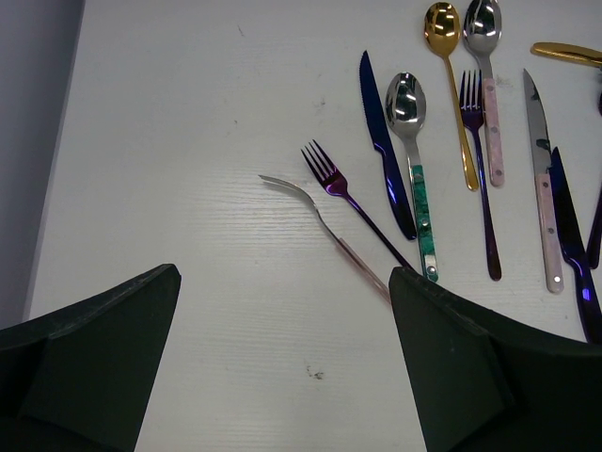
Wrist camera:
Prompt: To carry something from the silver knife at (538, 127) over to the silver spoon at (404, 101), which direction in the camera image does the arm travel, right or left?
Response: Left

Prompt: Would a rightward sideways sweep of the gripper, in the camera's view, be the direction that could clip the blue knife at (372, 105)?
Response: Yes

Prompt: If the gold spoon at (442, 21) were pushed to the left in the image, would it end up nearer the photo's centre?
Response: Yes

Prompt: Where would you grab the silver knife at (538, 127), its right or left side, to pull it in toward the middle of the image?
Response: Left

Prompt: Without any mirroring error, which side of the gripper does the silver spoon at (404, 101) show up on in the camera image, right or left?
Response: Right

